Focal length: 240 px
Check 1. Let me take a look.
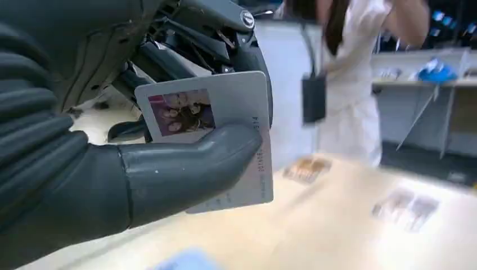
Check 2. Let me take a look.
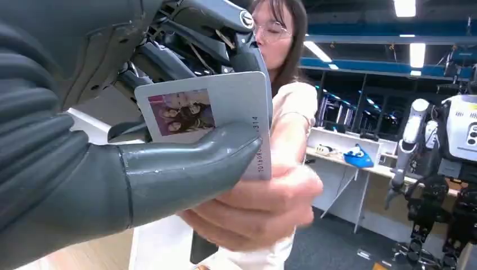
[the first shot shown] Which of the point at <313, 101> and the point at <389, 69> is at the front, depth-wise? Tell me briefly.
Closer: the point at <313, 101>
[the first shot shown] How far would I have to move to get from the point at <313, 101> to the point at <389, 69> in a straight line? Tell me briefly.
Approximately 2.43 m.
